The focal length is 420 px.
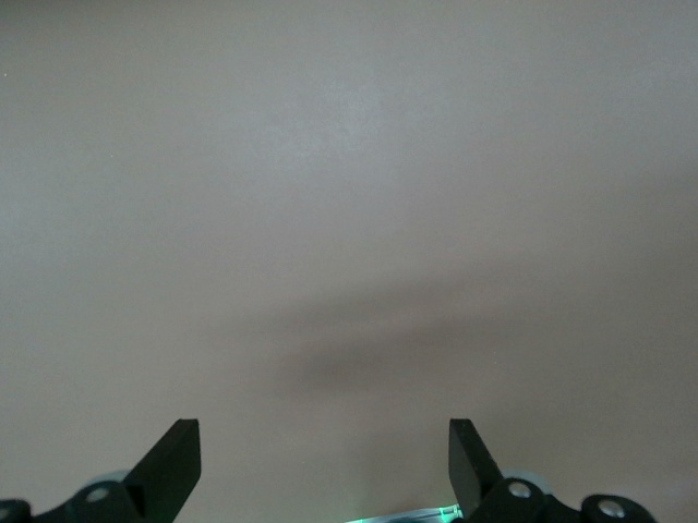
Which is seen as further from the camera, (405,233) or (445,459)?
(445,459)

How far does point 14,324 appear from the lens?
628 mm

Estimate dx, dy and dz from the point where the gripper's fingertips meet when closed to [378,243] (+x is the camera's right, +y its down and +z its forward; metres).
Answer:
(0.048, -0.094, 0.435)

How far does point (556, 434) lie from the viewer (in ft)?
2.123

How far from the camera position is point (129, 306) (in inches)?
24.48

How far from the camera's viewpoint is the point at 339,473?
0.666 meters

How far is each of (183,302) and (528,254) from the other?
50.3cm

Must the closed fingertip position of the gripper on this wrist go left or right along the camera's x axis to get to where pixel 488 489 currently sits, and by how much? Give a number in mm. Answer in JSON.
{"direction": "right", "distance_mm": 47}

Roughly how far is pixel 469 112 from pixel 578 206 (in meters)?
0.201

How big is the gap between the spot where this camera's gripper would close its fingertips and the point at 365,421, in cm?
51.7

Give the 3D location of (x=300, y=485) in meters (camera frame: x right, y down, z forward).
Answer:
(-0.083, 0.350, 0.671)

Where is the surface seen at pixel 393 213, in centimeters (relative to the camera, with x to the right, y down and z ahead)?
(5.7, -7.4, 59.1)

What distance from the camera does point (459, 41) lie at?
0.548 m

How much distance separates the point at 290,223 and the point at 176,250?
17.1cm

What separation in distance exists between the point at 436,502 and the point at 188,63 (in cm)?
74.8

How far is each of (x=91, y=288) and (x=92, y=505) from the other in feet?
2.003

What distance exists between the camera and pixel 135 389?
64.6cm

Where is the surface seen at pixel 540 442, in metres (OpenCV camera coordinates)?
(0.291, 0.274, 0.650)

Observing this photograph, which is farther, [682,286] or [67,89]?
[682,286]

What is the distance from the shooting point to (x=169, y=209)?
59.5 cm

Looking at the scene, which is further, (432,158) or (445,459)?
(445,459)

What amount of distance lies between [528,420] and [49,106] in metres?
0.822

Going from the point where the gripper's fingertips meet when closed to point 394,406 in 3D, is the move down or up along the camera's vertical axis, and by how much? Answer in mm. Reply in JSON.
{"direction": "down", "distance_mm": 153}

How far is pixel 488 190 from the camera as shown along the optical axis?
0.583 m

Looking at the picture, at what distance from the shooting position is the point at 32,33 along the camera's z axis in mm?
553
